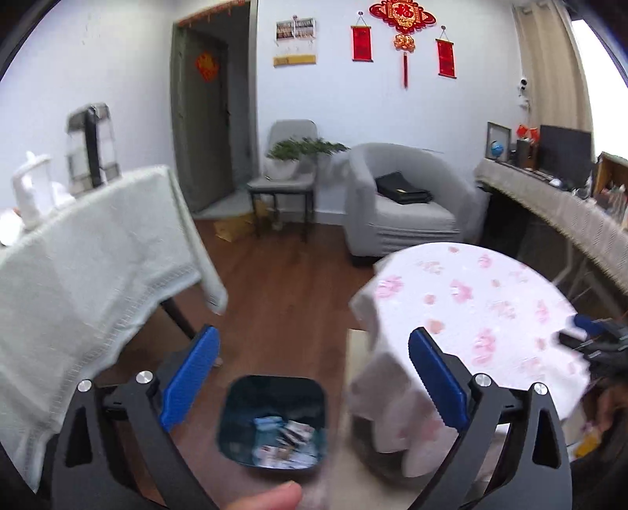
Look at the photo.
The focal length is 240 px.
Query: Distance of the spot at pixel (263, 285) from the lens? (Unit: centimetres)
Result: The spot at pixel (263, 285) appears at a camera distance of 127 centimetres.
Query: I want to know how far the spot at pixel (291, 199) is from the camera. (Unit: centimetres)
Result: Seen from the camera, the spot at pixel (291, 199) lies at a depth of 190 centimetres.
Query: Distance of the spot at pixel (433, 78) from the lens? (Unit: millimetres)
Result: The spot at pixel (433, 78) appears at a camera distance of 1191 millimetres.
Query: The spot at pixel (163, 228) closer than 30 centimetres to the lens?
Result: no
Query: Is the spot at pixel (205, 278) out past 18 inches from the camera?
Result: yes
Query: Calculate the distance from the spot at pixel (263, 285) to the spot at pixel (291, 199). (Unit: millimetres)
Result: A straight line from the spot at pixel (263, 285) to the spot at pixel (291, 199) would be 893 millimetres long.
